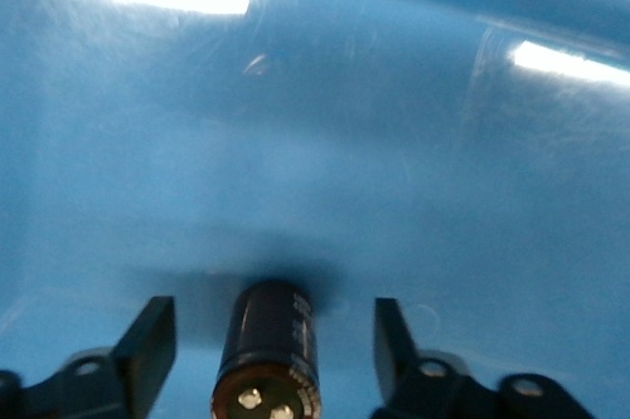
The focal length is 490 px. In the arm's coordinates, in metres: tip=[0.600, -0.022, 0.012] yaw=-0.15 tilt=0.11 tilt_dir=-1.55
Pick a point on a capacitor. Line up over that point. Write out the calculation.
Capacitor: pixel (265, 404)
Where the gripper would land: (273, 337)
Error right in the image: about -0.001 m
Error up in the image: about 0.000 m
Image right, in the arm's axes = (cos(yaw), sin(yaw)) = (cos(-0.15), sin(-0.15)) = (0.989, -0.149)
Image up, in the arm's axes = (-sin(yaw), cos(yaw)) = (0.149, 0.989)
Move = error right * image right + error up * image up = -0.001 * (0.989, -0.149) + 0.000 * (0.149, 0.989) = (-0.001, 0.000) m
New position = tip + move = (0.600, -0.022) + (-0.001, 0.000) = (0.599, -0.022) m
Distance to move = sqrt((-0.001)^2 + 0.000^2) = 0.001 m
Lined up before the move (within 0.02 m)? 0.001 < 0.02, so yes
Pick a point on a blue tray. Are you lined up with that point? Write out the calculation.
Blue tray: pixel (197, 72)
Where the gripper would land: (273, 337)
Error right in the image: about -0.022 m
Error up in the image: about 0.088 m
Image right, in the arm's axes = (cos(yaw), sin(yaw)) = (cos(-0.15), sin(-0.15)) = (0.989, -0.149)
Image up, in the arm's axes = (-sin(yaw), cos(yaw)) = (0.149, 0.989)
Move = error right * image right + error up * image up = -0.022 * (0.989, -0.149) + 0.088 * (0.149, 0.989) = (-0.009, 0.090) m
New position = tip + move = (0.600, -0.022) + (-0.009, 0.090) = (0.591, 0.068) m
Distance to move = sqrt((-0.009)^2 + 0.090^2) = 0.090 m
Lined up (within 0.02 m)? 0.090 >= 0.02, so no
